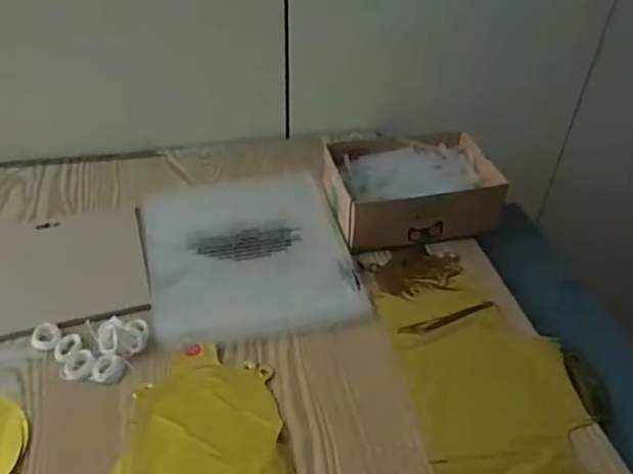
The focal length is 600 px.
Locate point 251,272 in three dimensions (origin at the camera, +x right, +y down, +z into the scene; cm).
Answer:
(-7.1, 3.8, 64.6)

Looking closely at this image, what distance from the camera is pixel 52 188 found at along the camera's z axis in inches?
29.54

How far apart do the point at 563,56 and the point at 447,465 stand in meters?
0.676

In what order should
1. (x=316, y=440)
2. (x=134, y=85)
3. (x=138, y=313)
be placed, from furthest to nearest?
(x=134, y=85), (x=138, y=313), (x=316, y=440)

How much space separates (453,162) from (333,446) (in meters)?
0.383

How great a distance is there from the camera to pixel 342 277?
63.7cm

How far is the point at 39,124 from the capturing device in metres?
0.752

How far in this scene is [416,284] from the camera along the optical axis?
2.113 ft

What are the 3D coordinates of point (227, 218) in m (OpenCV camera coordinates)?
(-0.104, -0.022, 0.703)

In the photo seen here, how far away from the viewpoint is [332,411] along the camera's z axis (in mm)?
521

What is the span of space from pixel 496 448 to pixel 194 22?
0.585m

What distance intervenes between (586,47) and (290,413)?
71.4cm

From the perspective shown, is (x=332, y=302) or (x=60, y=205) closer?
(x=332, y=302)

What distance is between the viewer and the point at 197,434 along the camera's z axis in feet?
1.637

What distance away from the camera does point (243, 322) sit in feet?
1.962

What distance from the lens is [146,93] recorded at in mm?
769

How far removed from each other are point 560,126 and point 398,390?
2.022 ft

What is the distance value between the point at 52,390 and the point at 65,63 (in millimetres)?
402

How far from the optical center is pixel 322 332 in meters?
0.591

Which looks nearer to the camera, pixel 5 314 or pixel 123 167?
pixel 5 314

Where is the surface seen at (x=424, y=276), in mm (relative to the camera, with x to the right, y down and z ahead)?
(119, 43, 656)

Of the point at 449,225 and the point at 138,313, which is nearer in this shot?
the point at 138,313

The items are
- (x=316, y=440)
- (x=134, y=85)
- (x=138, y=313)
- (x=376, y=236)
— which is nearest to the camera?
(x=316, y=440)
